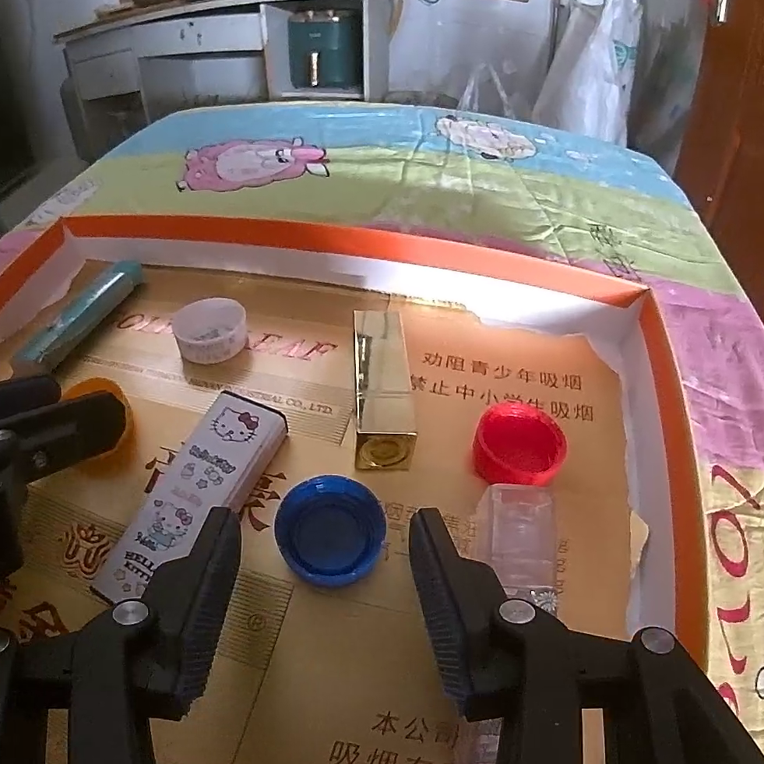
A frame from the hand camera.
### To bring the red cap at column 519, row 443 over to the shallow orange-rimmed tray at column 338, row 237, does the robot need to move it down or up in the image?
up

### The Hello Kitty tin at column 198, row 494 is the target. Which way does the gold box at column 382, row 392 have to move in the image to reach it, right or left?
left

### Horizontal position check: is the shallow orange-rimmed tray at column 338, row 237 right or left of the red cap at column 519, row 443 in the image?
left

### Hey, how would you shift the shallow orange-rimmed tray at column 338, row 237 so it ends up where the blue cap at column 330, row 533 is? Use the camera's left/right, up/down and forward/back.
4 mm left; 105 mm down; 69 mm back

